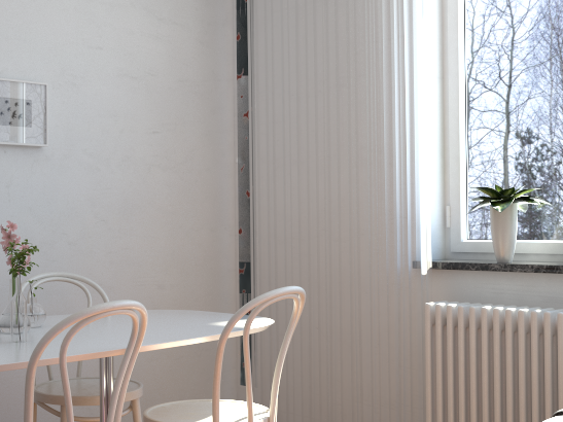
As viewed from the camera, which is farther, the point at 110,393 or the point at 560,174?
the point at 560,174

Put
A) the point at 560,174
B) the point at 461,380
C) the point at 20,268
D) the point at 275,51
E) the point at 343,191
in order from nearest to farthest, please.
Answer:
the point at 20,268 → the point at 461,380 → the point at 560,174 → the point at 343,191 → the point at 275,51

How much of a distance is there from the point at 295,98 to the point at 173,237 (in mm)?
890

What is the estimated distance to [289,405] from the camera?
4.37 m

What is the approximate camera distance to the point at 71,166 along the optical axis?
13.1ft

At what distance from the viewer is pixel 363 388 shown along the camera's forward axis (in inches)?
160

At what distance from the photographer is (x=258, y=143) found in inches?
177

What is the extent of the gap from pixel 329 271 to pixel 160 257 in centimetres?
82

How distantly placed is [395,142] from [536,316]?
39.2 inches

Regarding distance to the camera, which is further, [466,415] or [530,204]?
[530,204]

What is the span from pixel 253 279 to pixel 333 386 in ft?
2.23

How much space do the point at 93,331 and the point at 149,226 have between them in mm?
1548

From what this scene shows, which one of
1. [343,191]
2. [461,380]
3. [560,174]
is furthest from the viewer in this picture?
[343,191]

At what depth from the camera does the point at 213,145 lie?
462 cm

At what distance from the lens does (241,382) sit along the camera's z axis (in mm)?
4694

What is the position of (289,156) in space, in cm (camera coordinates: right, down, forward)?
(4, -26, 436)

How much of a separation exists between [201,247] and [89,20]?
1244mm

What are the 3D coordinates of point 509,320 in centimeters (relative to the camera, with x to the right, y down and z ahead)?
(83, 40, 346)

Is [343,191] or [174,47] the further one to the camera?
[174,47]

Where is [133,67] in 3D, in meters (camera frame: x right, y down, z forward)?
(-0.70, -0.68, 4.25)

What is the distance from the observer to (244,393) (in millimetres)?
4680

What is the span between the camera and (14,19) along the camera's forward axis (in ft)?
12.4

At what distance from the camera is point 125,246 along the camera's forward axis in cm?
419
